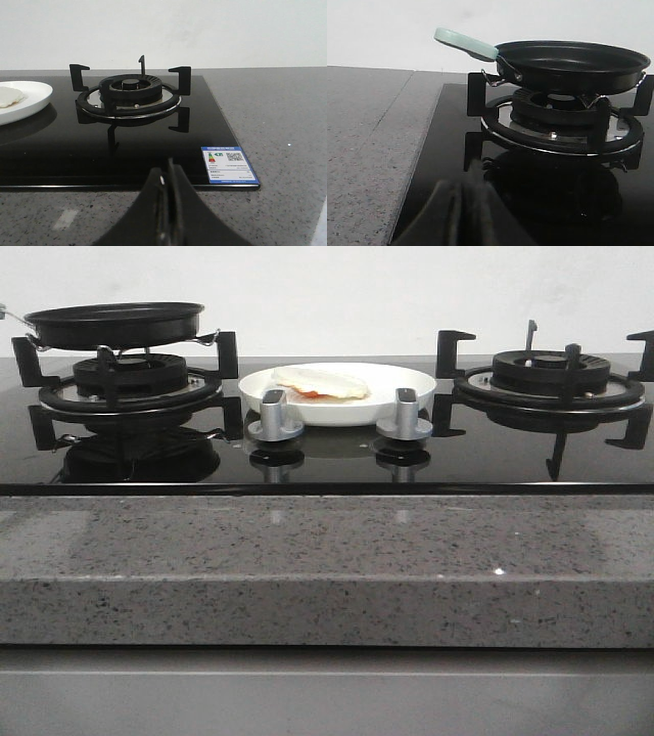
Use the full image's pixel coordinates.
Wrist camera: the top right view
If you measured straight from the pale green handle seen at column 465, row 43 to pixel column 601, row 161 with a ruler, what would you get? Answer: about 16.9 cm
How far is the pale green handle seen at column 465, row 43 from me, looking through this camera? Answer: about 35.7 cm
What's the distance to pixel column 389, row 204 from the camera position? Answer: about 30.5 cm
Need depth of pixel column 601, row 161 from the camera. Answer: about 39.2 cm
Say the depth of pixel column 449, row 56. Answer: about 71.7 cm
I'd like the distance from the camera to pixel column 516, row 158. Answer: about 39.2 cm
